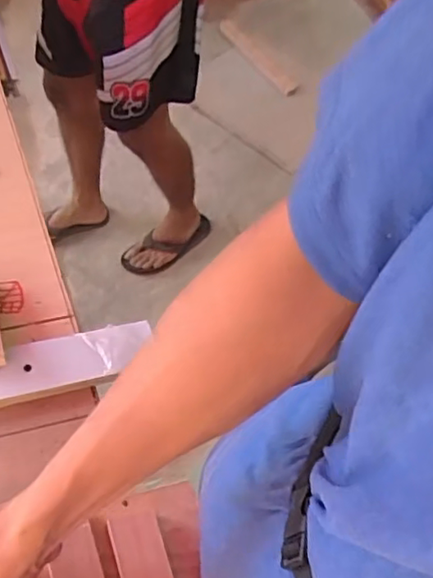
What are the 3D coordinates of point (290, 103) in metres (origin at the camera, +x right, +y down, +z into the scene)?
(0.210, -0.564, 2.068)

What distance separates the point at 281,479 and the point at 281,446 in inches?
1.08

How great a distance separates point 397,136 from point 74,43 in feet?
3.703

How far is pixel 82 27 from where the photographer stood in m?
1.164

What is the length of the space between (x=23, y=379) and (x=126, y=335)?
0.112 metres

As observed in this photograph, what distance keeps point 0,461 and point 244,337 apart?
306 millimetres

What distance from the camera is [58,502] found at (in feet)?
1.131

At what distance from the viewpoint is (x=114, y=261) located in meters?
1.713

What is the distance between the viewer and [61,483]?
0.345 metres

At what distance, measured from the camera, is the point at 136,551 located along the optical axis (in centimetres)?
49.3

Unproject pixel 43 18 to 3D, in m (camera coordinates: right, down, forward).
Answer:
(-0.347, -0.518, 1.212)

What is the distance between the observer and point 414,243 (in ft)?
0.846

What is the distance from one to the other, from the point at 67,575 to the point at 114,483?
169 mm

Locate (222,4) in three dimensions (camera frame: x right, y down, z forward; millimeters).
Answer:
(-8, -1031, 2439)

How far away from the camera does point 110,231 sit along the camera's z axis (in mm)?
1765

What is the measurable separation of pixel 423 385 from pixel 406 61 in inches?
5.30

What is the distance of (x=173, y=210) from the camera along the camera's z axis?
1.586 m

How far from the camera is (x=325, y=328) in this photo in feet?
1.114
